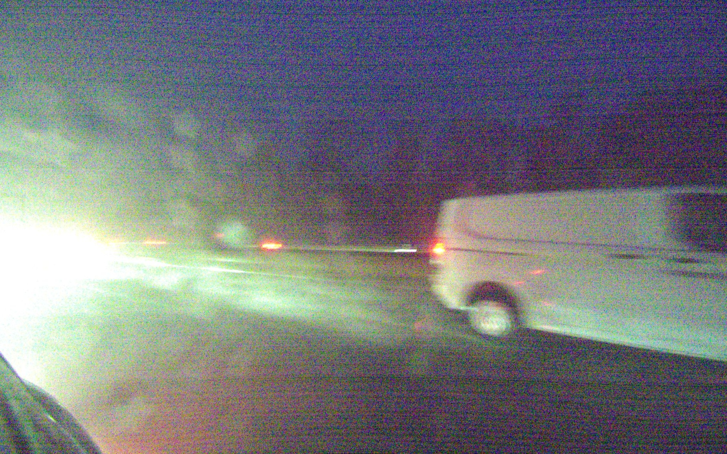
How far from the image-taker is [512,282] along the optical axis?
15.6 ft

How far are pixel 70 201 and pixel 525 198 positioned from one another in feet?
16.4

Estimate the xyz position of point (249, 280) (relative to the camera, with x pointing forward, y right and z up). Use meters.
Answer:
(11.59, -3.33, -1.63)

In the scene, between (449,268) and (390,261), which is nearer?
(449,268)

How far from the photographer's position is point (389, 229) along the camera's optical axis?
6.09 m

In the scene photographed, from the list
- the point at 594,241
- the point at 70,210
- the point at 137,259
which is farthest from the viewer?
the point at 137,259

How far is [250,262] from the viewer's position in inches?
558

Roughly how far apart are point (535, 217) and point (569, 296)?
1.00m

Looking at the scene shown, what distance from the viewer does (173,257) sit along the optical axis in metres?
18.0

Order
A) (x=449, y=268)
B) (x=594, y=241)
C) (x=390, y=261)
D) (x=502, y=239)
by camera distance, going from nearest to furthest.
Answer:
(x=594, y=241) < (x=502, y=239) < (x=449, y=268) < (x=390, y=261)

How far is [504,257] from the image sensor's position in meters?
4.82

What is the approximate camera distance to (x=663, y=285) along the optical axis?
12.9 feet

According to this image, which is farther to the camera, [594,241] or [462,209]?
[462,209]

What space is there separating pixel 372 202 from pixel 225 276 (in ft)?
28.7

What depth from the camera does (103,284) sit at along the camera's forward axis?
1182cm

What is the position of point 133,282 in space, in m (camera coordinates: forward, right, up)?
(12.17, -7.24, -1.79)

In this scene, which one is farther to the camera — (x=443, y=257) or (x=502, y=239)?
(x=443, y=257)

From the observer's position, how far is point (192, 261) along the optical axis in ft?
55.0

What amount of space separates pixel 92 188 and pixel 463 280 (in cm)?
441

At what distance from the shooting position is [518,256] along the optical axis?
4710 millimetres

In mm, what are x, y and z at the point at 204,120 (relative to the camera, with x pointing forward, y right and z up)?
(1539, -624, 415)

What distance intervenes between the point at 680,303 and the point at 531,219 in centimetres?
167

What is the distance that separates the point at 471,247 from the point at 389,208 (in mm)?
1546
